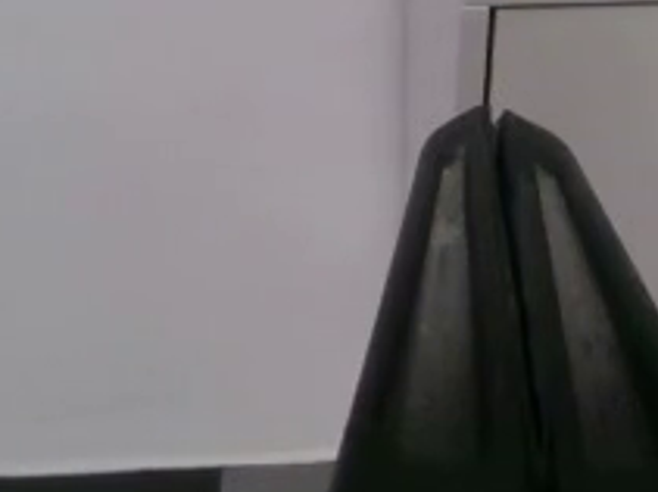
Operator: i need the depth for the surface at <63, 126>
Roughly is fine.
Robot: approximately 597 millimetres
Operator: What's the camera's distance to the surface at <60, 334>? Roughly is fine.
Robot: approximately 724 millimetres
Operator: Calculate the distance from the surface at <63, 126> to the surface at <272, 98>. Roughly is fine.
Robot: approximately 122 millimetres
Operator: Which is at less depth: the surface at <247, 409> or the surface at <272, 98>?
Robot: the surface at <272, 98>
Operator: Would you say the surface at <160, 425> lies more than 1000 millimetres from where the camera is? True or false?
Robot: false
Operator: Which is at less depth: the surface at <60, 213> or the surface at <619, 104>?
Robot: the surface at <619, 104>
